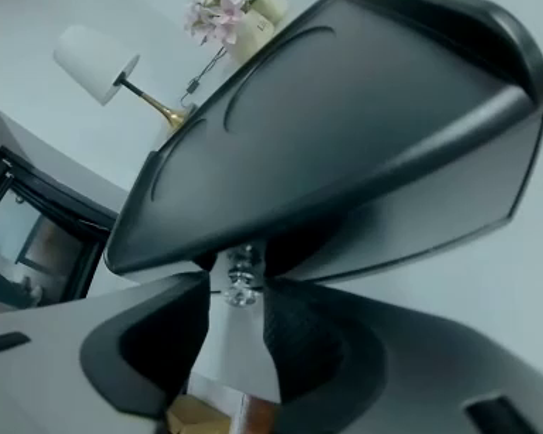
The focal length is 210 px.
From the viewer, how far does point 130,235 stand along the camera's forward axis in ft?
0.484

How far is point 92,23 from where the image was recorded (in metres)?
0.494

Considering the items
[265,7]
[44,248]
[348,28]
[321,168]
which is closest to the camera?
[321,168]

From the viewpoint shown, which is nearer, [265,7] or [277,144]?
[277,144]

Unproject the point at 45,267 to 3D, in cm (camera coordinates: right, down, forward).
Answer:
(-145.6, 43.9, 97.0)

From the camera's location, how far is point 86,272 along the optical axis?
1112mm

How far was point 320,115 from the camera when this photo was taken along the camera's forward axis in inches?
3.36

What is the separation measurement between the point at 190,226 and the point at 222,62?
716 millimetres

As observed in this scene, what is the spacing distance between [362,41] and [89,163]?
2.832 ft

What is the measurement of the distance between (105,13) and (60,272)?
1.592m

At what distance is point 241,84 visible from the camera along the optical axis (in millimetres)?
131

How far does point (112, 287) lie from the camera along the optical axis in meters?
0.365

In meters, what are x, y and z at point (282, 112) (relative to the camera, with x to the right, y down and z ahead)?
(0.007, -0.052, 0.099)

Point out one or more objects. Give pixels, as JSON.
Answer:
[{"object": "small shiny knob", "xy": [238, 276]}]

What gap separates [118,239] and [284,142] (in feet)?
0.500

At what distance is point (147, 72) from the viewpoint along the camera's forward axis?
77.7 cm

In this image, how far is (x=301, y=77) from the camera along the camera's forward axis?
0.099m

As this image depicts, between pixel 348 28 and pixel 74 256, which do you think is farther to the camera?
pixel 74 256
